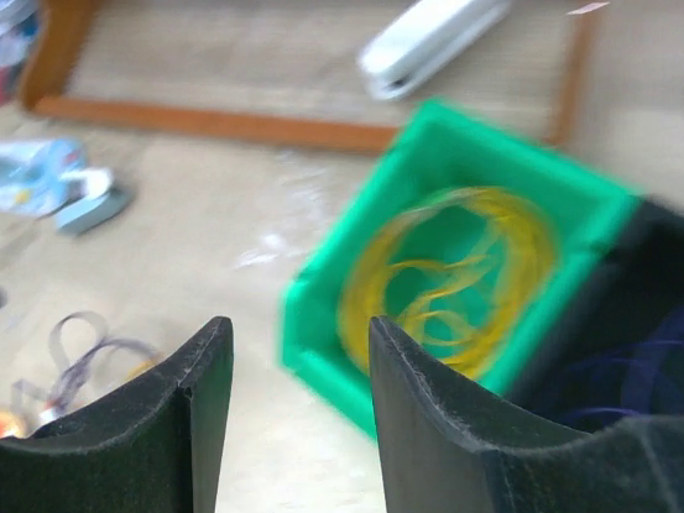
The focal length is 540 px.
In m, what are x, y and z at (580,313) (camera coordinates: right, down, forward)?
(0.108, 0.026, 0.252)

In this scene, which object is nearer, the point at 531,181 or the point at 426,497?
the point at 426,497

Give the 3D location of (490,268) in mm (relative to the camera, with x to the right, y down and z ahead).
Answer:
(92, 8, 343)

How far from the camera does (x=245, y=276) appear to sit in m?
0.41

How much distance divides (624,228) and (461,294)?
0.11 meters

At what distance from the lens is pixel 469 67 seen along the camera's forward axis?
15.61 inches

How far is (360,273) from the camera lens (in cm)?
32.2

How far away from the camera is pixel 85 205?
1.460ft

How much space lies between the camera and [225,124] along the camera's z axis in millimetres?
425

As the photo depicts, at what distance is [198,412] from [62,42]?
0.56 m

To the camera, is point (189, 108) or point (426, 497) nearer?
point (426, 497)

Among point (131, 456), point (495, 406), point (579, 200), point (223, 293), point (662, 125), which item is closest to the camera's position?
point (131, 456)

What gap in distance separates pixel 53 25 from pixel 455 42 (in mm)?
397

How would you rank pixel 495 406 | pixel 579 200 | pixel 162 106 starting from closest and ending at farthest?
1. pixel 495 406
2. pixel 579 200
3. pixel 162 106

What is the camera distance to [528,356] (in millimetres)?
253

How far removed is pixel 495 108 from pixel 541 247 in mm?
112

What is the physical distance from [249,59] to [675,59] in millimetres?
317

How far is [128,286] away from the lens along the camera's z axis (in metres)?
0.44

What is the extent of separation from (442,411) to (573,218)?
0.819ft

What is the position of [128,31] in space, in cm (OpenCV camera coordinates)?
(-21.6, -22.7, 53.1)

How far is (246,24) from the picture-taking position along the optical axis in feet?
1.58

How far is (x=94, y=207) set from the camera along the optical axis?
0.44 metres

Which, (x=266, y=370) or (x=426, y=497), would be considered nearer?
(x=426, y=497)
